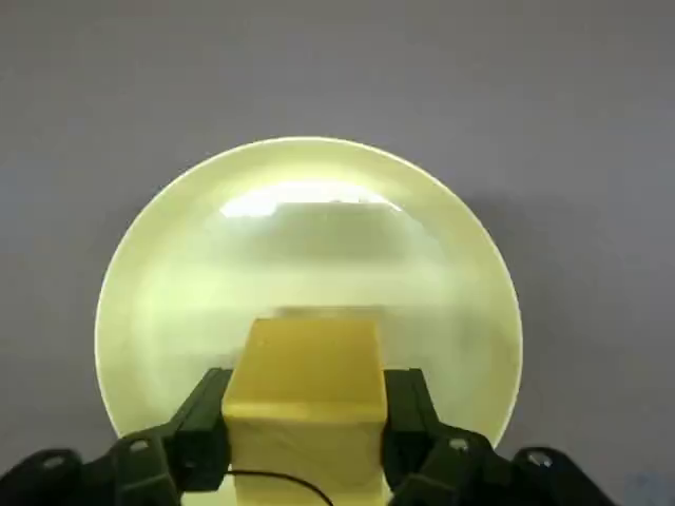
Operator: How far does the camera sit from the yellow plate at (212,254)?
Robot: about 187mm
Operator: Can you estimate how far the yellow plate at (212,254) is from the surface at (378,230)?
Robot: about 77mm
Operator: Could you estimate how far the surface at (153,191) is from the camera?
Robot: about 189mm
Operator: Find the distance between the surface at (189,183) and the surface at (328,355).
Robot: about 97mm
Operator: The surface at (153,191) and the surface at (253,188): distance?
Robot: about 49mm
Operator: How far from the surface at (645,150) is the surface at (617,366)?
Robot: about 102mm
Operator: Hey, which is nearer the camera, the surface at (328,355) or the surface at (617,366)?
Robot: the surface at (328,355)
